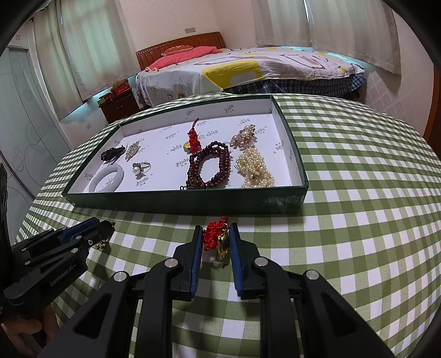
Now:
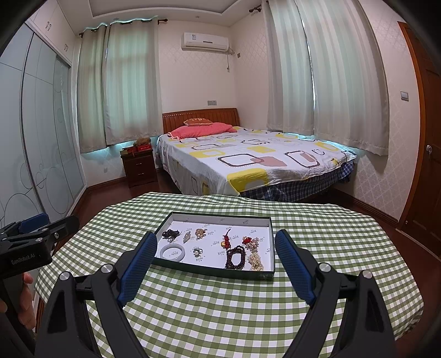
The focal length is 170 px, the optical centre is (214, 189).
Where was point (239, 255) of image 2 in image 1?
[216, 160]
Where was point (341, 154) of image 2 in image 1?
[347, 65]
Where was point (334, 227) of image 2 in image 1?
[374, 123]
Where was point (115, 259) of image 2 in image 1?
[51, 214]
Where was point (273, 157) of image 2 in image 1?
[266, 56]
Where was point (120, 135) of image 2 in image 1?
[94, 86]
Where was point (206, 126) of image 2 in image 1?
[187, 51]
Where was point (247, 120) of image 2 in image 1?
[234, 41]
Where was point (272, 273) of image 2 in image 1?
[300, 192]
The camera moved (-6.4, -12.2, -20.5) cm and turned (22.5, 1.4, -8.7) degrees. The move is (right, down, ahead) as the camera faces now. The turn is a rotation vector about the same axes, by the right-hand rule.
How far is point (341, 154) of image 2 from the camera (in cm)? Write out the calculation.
Same point in image 1: (347, 65)
Lens distortion: too large to triangulate
Depth by eye ≈ 115.7 cm
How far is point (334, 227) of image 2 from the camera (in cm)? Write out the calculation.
Same point in image 1: (374, 123)
Lens distortion: too large to triangulate
Depth by eye ≈ 43.9 cm
